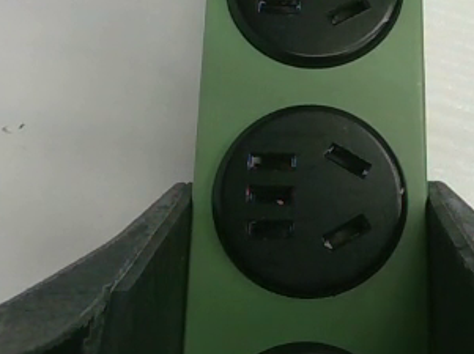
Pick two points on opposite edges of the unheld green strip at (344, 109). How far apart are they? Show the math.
Actual size ≈ 4.4 cm
Edges: (200, 109), (422, 109)
Size in pixels = 422 - 200 = 222 px
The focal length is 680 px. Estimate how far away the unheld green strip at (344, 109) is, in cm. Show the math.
Distance from the camera = focal length * actual size / size in pixels = 680 * 4.4 / 222 = 13.5 cm
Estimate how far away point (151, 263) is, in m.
0.099
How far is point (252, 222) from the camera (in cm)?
12.6
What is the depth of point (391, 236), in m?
0.125
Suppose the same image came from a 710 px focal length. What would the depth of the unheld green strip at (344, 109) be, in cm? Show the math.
Distance from the camera = focal length * actual size / size in pixels = 710 * 4.4 / 222 = 14.1 cm
